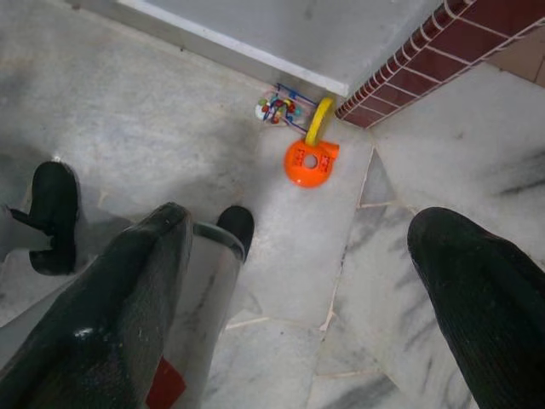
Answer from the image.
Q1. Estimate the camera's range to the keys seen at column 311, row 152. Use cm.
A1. 61.7 cm

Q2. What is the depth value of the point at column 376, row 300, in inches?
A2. 25.6 in

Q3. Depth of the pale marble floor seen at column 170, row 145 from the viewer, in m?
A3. 0.627 m

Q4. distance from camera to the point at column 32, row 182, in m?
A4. 0.604 m

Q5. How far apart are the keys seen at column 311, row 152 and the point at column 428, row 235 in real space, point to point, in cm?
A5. 53.5 cm

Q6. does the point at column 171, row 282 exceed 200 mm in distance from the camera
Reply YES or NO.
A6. NO

